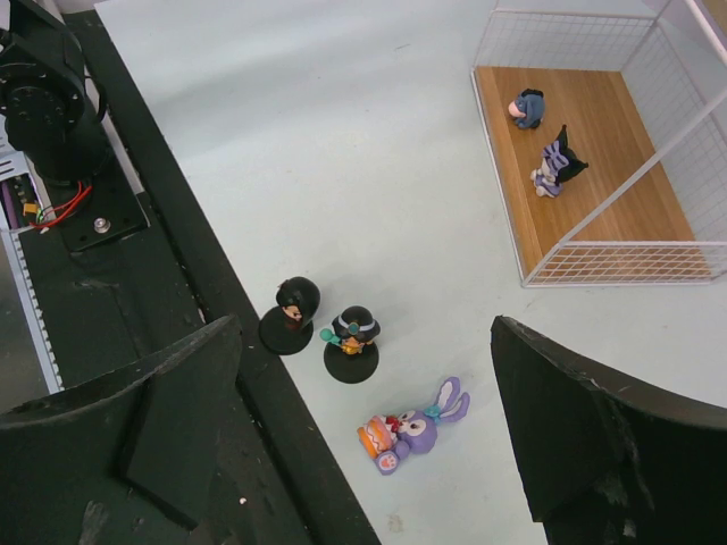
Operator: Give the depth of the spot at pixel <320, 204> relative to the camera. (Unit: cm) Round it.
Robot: Estimated at 45 cm.
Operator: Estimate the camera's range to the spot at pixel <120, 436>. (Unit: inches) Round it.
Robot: That's 3 in.
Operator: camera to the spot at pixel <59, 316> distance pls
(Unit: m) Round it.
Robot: The spot at pixel <59, 316> sits about 0.37 m away.
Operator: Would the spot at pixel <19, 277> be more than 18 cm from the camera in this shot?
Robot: Yep
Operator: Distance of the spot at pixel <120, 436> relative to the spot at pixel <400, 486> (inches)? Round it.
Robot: Looks like 12 in.
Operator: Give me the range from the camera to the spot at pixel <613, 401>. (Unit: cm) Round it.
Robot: Estimated at 8 cm.
